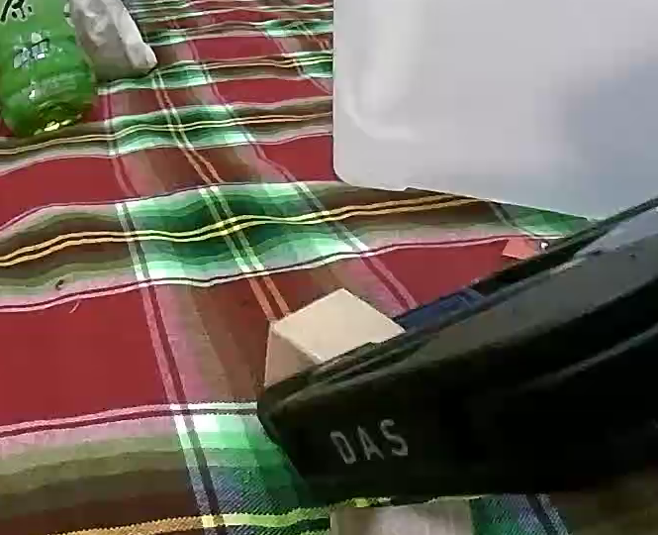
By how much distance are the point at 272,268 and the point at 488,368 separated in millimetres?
188

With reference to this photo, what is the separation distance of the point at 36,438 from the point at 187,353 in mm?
56

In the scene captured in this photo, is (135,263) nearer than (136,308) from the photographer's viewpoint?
No

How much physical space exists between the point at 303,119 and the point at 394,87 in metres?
0.143

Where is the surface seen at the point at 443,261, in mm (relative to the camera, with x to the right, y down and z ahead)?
(44, -3, 284)

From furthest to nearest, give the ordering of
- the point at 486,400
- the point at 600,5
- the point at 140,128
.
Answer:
the point at 140,128
the point at 600,5
the point at 486,400

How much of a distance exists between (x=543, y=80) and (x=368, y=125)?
0.270ft

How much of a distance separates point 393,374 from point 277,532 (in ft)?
0.255

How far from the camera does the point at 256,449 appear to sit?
18.6 centimetres

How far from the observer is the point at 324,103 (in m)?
0.501

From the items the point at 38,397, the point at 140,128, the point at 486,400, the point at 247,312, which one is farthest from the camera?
the point at 140,128

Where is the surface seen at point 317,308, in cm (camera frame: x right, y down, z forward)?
(-0.3, 1.1, 19.6)

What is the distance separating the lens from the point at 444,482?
103mm

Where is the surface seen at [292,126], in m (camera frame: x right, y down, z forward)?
(-0.023, -0.087, 0.450)

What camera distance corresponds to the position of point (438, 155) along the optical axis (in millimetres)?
337

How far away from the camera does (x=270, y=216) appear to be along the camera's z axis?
321 mm

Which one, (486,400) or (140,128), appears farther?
(140,128)

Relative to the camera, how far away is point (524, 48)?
11.78 inches

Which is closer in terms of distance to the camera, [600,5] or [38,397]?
[38,397]

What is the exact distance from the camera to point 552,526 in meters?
0.172

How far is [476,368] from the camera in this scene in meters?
0.094

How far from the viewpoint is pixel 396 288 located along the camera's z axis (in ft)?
0.856

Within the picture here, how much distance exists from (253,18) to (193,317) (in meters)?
0.644
